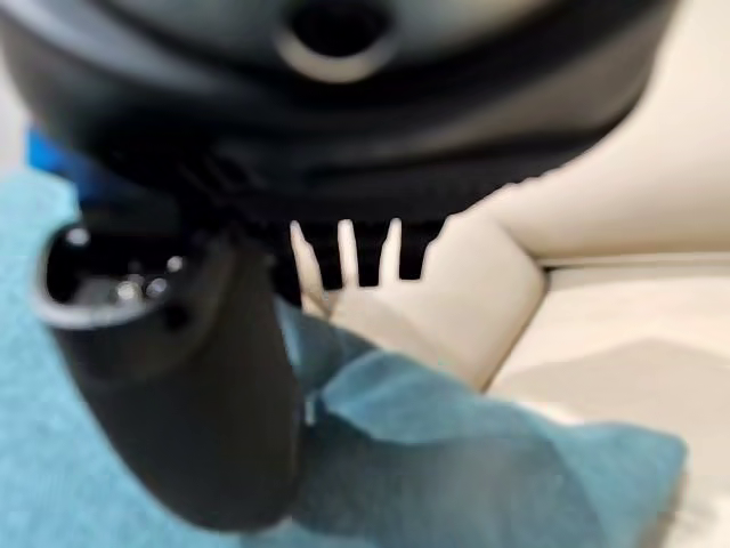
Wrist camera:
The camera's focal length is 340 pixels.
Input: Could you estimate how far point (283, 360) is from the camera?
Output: 7.9 cm
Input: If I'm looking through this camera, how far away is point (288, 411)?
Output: 8.1 cm
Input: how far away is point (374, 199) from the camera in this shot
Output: 6.1 cm
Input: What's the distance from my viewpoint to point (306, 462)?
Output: 9.4 cm
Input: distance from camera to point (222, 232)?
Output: 6.0 cm
